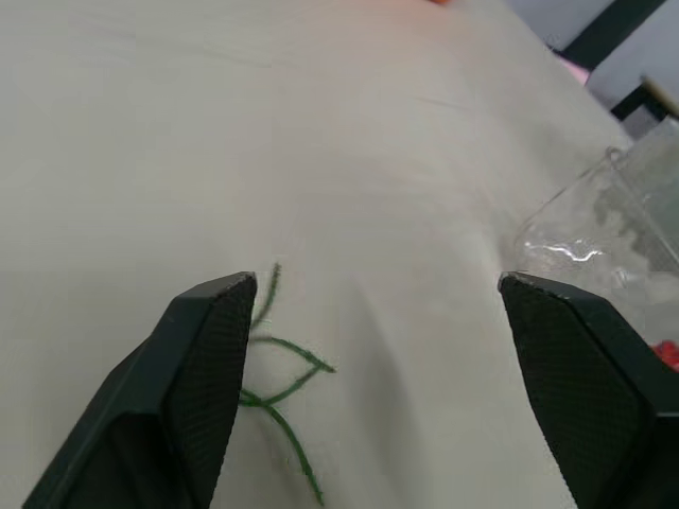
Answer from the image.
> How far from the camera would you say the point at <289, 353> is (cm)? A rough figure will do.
14 cm
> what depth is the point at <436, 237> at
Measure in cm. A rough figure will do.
23 cm
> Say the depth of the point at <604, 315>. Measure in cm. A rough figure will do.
7 cm
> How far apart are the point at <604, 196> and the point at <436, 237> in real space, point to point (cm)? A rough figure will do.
9 cm
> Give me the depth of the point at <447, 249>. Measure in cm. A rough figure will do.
23 cm
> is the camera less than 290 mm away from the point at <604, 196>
Yes
